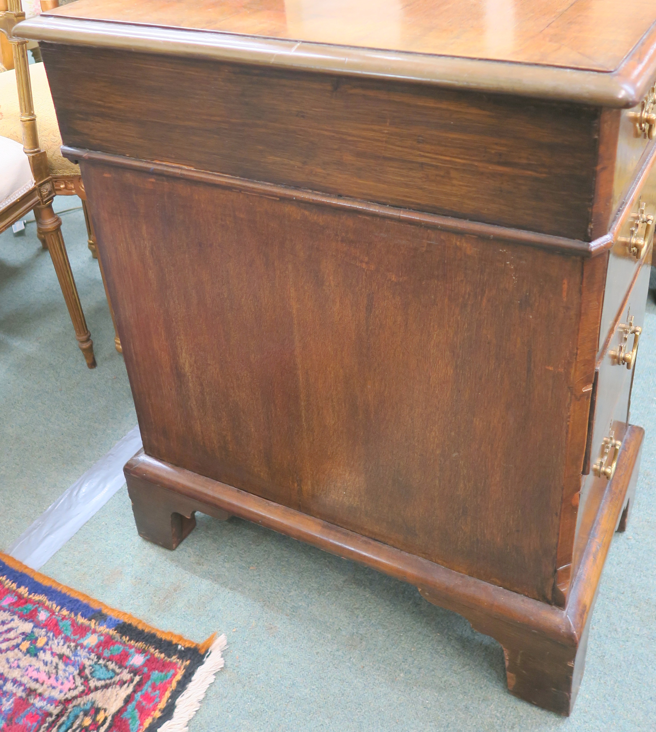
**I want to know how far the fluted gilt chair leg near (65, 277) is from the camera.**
1.92 metres.

